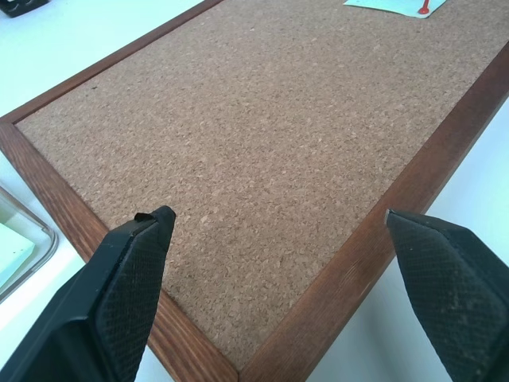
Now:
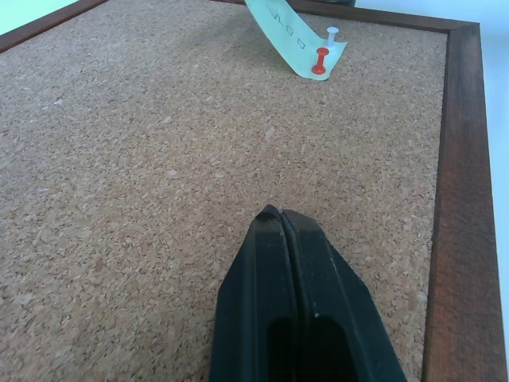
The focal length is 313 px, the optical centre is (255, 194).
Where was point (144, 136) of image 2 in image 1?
[300, 46]
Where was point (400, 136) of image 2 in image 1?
[467, 51]
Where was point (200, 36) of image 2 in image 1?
out of view
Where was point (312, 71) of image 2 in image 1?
[418, 12]
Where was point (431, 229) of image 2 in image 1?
[462, 96]
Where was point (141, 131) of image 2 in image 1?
[299, 44]
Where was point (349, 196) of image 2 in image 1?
[416, 79]
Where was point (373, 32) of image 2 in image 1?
out of view
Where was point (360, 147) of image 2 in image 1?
[434, 56]
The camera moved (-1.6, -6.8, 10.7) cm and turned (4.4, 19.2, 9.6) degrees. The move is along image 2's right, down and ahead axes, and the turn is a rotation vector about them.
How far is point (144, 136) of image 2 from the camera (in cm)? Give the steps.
Same point in image 1: (300, 46)
Lens distortion: small
Without the rotation = (300, 46) rotated by (-4.4, -19.2, -9.6) degrees = (171, 75)
Parallax in y = 75 − 136 = -61 px
Pixels from centre = 75 − 194 = -119 px
Depth = (focal length × move down − pixels from centre × move ahead) / parallax = (313 × (-6.8) − (-119) × 10.7) / (-61) = (-2128.4 − (-1273.3)) / (-61) = -855.1 / (-61) = 14.0 cm
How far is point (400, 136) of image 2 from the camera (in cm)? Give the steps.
Same point in image 1: (467, 51)
Lens distortion: small
Without the rotation = (467, 51) rotated by (-4.4, -19.2, -9.6) degrees = (315, 76)
Parallax in x = 315 − 400 = -85 px
Pixels from centre = 315 − 255 = 60 px
Depth = (focal length × move right − pixels from centre × move ahead) / parallax = (313 × (-1.6) − 60 × 10.7) / (-85) = (-500.8 − 642) / (-85) = -1142.8 / (-85) = 13.4 cm
